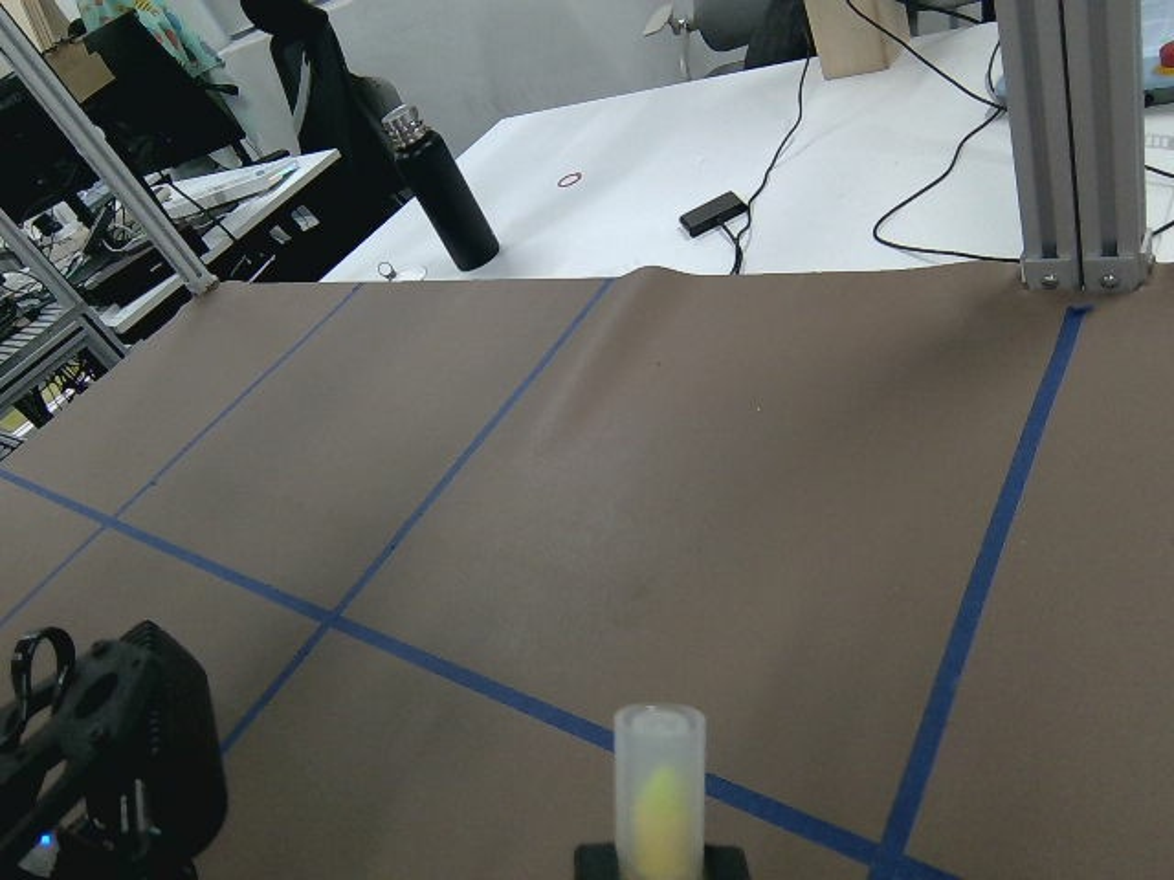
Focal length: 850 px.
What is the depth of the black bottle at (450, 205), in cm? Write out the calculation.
True size ≈ 22.9 cm
Edges: (396, 110), (483, 263)
Apparent size = √((483 - 396)² + (263 - 110)²) = 176 px
Distance = focal length × true size / apparent size = 850 × 22.9 / 176 = 110.6 cm
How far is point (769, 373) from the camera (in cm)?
60.2
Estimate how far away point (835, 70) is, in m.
1.182
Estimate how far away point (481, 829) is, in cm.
43.0
